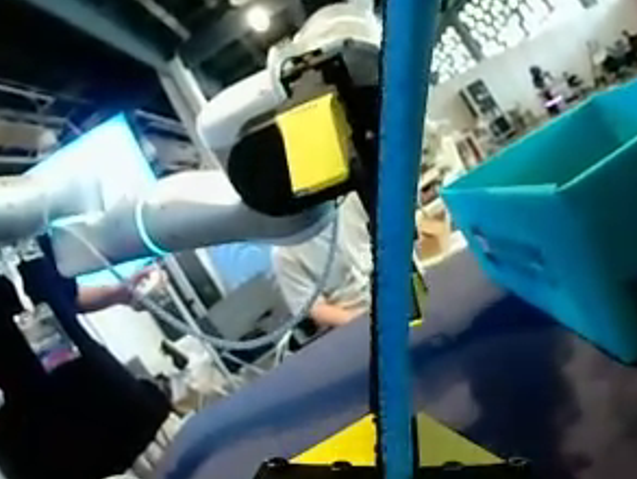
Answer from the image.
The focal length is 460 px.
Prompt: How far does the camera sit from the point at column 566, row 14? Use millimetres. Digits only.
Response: 5743

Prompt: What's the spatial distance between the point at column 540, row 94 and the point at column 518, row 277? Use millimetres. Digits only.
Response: 7057

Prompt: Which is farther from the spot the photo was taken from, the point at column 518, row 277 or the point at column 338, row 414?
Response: point at column 338, row 414

